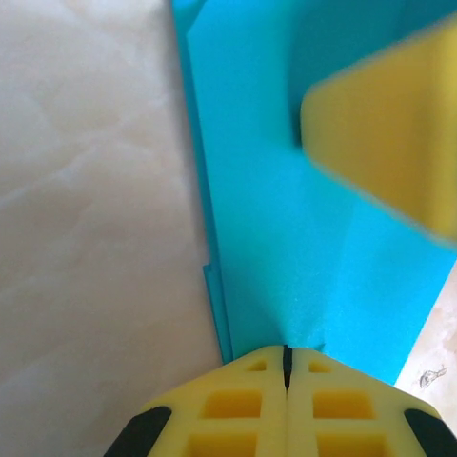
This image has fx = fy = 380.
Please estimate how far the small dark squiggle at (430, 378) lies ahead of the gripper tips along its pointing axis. 1.1in.
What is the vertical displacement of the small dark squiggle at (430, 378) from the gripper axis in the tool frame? 1.3in down.
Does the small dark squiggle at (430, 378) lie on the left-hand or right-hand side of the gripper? Right.
